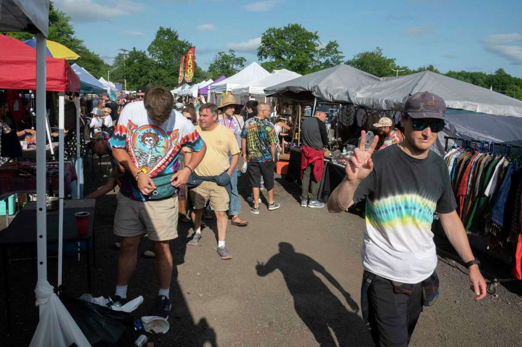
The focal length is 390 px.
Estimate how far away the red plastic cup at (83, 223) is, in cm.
345.5
